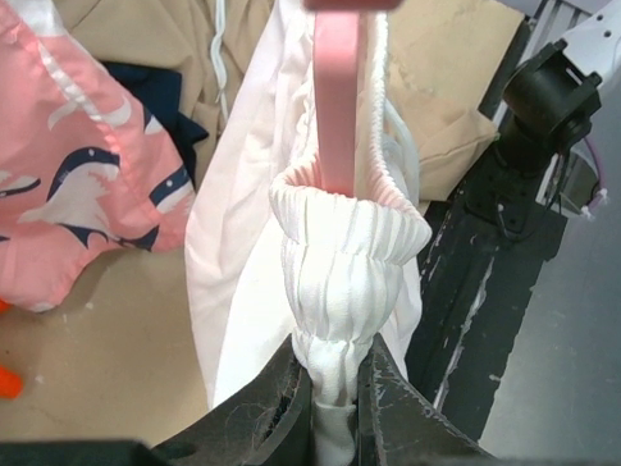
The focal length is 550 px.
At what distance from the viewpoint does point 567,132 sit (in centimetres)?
50.2

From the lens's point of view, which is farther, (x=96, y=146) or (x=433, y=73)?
(x=433, y=73)

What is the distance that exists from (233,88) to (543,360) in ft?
1.43

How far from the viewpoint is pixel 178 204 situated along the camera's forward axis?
0.44 meters

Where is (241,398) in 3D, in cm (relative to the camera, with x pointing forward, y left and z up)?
(9.5, 1.2, -2.8)

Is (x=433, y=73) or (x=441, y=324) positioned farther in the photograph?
(x=433, y=73)

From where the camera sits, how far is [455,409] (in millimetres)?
484

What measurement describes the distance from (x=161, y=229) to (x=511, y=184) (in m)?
0.37

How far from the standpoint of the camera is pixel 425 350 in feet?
1.67

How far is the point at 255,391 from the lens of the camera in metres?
0.10

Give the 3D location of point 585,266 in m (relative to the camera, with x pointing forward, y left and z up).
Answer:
(0.562, -0.296, -0.036)

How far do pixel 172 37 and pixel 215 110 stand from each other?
0.09 meters

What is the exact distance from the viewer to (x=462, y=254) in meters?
0.56

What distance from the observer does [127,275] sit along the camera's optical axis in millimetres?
528

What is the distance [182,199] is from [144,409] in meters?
0.18

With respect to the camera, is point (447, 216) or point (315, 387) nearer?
point (315, 387)

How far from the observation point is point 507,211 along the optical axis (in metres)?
0.58

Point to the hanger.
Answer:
(337, 104)
